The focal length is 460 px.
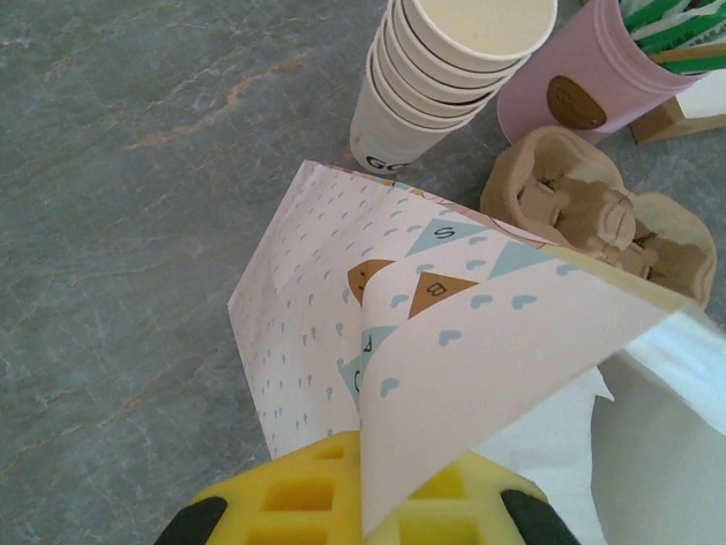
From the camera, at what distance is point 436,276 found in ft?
0.287

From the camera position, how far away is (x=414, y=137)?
0.329 meters

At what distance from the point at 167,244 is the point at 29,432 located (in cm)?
16.2

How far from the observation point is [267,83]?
16.04 inches

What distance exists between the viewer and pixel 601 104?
1.207 ft

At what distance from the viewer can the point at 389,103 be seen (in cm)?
30.7

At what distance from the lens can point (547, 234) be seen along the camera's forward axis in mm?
395

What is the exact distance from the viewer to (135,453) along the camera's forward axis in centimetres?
32.7

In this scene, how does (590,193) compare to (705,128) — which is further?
(705,128)

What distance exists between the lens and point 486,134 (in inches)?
18.13

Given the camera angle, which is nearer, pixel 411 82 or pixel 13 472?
pixel 411 82

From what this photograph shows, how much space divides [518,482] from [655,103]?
397 mm

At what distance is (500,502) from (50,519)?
1.198 feet

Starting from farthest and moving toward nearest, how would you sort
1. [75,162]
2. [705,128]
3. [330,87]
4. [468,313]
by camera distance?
[705,128] > [330,87] > [75,162] > [468,313]

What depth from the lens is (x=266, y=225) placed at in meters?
0.383

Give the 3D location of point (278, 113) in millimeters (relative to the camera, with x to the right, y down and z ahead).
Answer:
(-76, -142, 405)

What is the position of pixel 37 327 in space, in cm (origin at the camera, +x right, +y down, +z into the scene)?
(-23.6, 4.0, 32.5)

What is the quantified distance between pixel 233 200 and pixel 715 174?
21.69 inches

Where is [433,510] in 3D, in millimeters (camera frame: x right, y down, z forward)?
(9, 31, 59)

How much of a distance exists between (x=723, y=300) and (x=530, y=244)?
0.565m

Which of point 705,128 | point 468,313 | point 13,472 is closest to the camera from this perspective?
point 468,313

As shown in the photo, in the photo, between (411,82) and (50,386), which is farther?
(50,386)

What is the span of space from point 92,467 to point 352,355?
0.992 ft
